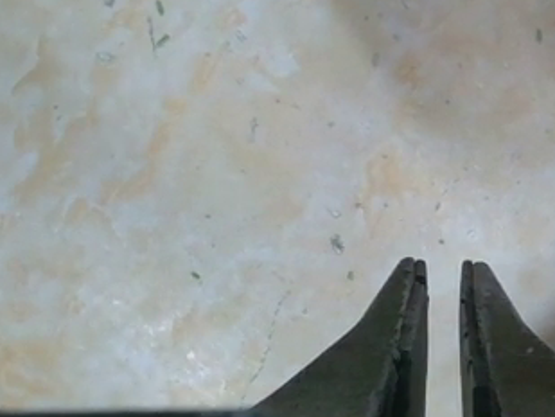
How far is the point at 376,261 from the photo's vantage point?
1.182 feet

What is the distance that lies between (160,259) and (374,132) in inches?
4.44

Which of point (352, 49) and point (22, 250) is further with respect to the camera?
point (22, 250)

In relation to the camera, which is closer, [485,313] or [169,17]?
[485,313]

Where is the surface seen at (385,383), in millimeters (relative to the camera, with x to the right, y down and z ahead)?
(12, 20, 89)

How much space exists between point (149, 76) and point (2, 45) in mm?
61

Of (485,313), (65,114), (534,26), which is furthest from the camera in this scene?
(65,114)

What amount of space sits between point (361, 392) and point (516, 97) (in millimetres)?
276

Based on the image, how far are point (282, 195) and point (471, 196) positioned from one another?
0.281ft

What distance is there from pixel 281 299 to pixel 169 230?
5.9 cm

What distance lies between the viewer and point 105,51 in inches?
13.83

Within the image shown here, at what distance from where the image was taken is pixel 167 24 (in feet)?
1.133

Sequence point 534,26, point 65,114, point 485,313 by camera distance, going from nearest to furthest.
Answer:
point 485,313 → point 534,26 → point 65,114

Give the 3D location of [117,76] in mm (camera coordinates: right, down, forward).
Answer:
(-67, -57, 353)

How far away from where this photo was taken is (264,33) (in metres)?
0.341

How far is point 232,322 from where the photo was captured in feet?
1.229

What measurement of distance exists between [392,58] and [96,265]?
0.162 metres

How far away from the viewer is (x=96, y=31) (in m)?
0.350

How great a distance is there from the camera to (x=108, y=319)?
38.0 cm

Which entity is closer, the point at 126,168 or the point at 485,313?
the point at 485,313

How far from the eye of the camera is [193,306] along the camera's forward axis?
375 mm

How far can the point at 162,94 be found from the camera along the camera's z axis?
0.353 m

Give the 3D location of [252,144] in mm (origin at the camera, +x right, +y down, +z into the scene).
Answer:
(-10, -28, 354)
